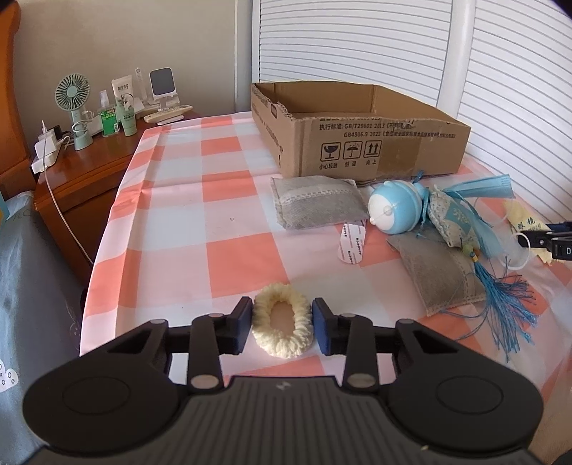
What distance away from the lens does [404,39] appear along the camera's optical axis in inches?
17.41

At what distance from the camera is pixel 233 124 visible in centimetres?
41.9

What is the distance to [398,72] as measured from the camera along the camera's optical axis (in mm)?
506

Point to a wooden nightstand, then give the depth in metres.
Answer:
[89, 168], 0.434 metres

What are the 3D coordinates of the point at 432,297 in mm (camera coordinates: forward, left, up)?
(160, -103, -39)

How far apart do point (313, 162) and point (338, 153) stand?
0.088ft

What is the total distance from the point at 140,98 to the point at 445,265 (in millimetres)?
926

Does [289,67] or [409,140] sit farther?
[289,67]

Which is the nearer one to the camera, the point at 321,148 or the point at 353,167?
the point at 321,148

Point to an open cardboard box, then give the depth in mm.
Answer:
(357,132), 233 mm

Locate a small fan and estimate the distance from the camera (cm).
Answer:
(74, 107), 46.3 cm

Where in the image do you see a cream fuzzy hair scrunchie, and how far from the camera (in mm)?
(281, 328), 142 mm

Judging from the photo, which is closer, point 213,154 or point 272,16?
point 213,154

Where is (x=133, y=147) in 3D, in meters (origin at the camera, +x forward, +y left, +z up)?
(0.494, 0.326, 0.203)

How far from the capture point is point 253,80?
36.55 inches

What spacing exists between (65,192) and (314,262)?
515mm

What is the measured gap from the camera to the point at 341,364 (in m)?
0.139

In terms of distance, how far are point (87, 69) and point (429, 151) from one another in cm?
93.8

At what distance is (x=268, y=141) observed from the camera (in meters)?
0.320

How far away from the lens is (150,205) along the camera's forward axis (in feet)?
0.794

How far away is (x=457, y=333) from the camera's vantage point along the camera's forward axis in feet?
0.484

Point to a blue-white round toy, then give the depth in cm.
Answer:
(395, 209), 19.6 cm
